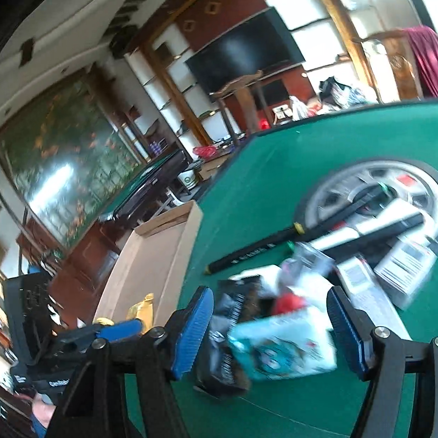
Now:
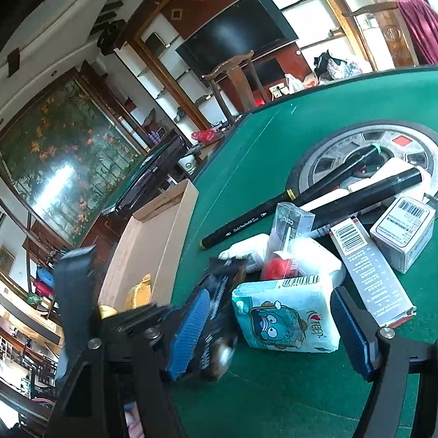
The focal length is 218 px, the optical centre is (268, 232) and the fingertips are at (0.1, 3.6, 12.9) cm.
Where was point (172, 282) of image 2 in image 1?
[176, 302]
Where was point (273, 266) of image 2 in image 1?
[285, 300]
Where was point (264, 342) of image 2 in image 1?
[266, 373]
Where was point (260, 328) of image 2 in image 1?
[261, 362]
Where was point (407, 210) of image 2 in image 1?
[409, 253]
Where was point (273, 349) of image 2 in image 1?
[275, 378]
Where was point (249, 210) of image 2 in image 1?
[256, 240]
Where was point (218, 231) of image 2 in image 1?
[225, 258]
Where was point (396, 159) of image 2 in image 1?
[400, 200]
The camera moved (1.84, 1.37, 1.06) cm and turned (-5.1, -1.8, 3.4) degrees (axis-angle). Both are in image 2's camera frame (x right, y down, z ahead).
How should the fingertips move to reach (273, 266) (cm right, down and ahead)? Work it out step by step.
Match in image 1: (285, 300)
Lens distortion: small
Without the rotation = (285, 300) rotated by (5.1, 1.8, -3.4) degrees = (295, 278)
Parallax in x = 295 - 273 = 22 px
Pixels from centre = 295 - 268 = 27 px
Depth = (focal length × move right - pixels from centre × move ahead) / parallax = (218 × 1.84 - 27 × 1.06) / 22 = (401.12 - 28.62) / 22 = 372.5 / 22 = 16.9 cm
Right of the camera = (x - centre x) × depth / focal length = (273 - 268) × 16.9 / 218 = 0.4 cm
Down from the camera = (y - centre y) × depth / focal length = (266 - 232) × 16.9 / 218 = 2.6 cm
From the fingertips = (right, down, depth) - fingertips = (0.4, 2.6, 16.9) - (0.1, 3.6, 12.9) = (0.3, -1.0, 4.0) cm
Between the fingers? no
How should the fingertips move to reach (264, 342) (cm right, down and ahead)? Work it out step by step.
Match in image 1: (266, 373)
Lens distortion: too large to triangulate
Depth ≈ 15.3 cm
Right of the camera ≈ -0.4 cm
Down from the camera ≈ 8.5 cm
From the fingertips = (right, down, depth) - fingertips = (-0.4, 8.5, 15.3) - (0.1, 3.6, 12.9) = (-0.5, 4.9, 2.4) cm
Between the fingers? no
